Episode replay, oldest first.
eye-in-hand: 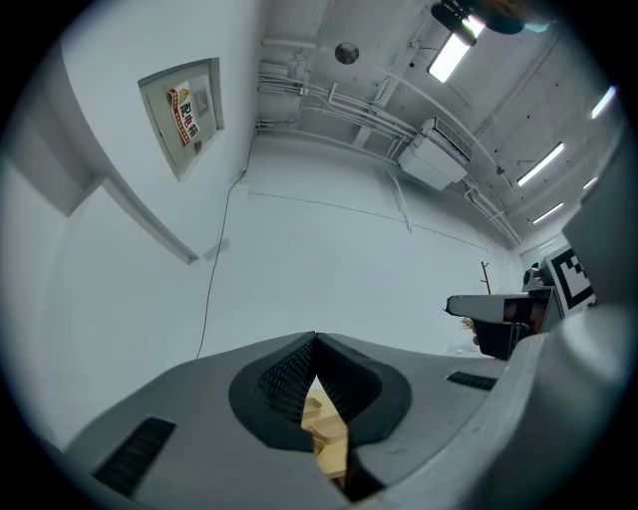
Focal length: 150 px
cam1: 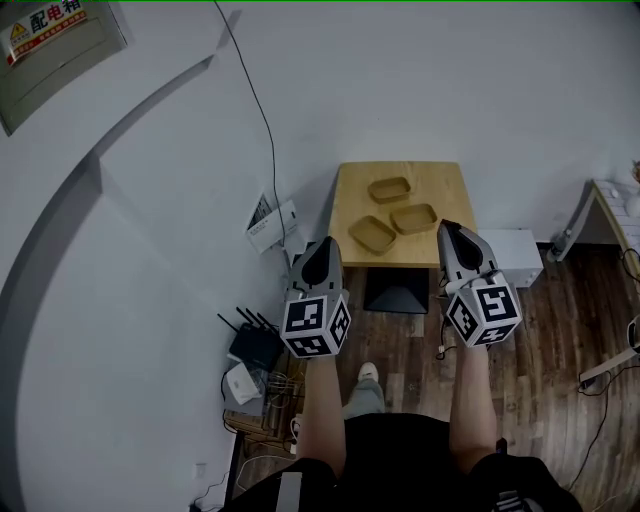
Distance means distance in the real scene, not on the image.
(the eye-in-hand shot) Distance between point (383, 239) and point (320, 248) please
24.8 inches
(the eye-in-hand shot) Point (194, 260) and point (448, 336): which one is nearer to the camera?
point (194, 260)
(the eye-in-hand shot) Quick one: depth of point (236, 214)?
38.8 inches
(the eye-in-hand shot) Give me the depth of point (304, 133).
56.8 inches
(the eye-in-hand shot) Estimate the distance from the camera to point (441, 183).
68.2 inches
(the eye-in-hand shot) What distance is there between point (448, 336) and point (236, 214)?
86.3 inches
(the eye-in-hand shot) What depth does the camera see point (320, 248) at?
44.5 inches
